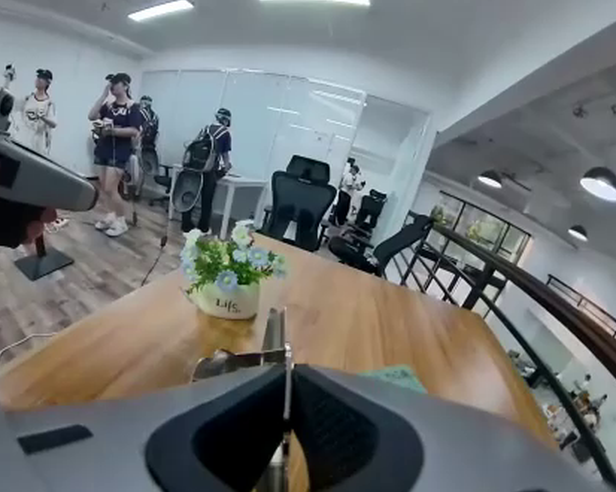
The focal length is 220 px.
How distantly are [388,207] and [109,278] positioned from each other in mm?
3598

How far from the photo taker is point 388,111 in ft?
9.549

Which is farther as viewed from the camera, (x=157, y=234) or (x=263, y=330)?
(x=157, y=234)

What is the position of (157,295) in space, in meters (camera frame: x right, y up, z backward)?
(-0.307, -0.100, -0.394)

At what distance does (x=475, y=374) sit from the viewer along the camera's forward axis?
0.439 metres

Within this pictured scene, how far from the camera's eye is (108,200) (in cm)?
192.8

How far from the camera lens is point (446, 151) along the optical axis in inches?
176.12

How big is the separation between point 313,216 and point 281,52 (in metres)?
2.876

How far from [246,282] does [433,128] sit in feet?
10.573

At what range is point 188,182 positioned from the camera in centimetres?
228.6

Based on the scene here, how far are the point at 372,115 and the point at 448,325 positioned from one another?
343.8 centimetres

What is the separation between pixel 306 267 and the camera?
0.737m

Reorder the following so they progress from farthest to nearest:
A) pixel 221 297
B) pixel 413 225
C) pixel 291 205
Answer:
pixel 413 225, pixel 291 205, pixel 221 297

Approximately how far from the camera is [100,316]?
292 millimetres

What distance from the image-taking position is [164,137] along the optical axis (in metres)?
3.407

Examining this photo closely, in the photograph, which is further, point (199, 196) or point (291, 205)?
point (199, 196)

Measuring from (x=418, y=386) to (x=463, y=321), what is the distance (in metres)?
0.510

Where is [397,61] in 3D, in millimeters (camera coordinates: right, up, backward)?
(1221, 2462, -2460)

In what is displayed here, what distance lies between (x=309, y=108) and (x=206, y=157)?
1.626m

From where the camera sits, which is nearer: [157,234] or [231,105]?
[157,234]

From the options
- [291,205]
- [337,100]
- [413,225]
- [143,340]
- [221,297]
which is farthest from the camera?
[337,100]

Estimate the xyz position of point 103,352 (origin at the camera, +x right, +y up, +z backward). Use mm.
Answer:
(-305, -158, -239)

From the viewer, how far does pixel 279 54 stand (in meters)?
2.787
